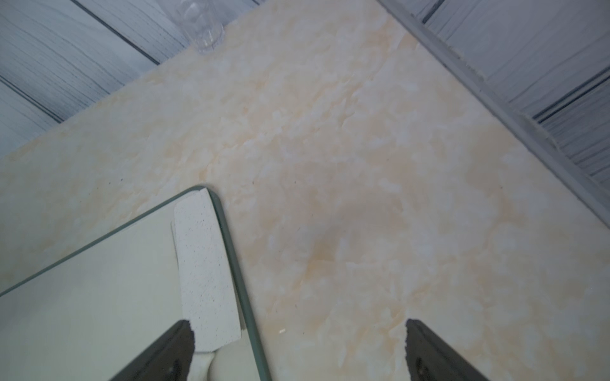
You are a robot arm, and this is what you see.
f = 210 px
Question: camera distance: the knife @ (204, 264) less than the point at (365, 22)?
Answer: Yes

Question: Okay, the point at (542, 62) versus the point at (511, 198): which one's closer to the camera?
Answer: The point at (511, 198)

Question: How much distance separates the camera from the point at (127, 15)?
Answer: 38.6 centimetres

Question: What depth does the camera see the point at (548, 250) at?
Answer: 19.2 centimetres

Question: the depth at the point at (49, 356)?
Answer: 26.1 centimetres

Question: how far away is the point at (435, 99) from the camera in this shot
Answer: 26.6 centimetres

